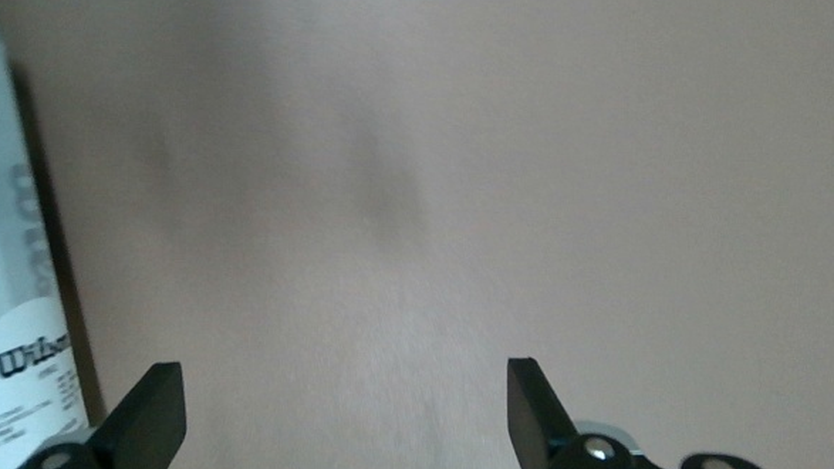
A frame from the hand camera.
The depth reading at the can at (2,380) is 19 cm.
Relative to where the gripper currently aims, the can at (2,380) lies 12 cm left and 2 cm down.
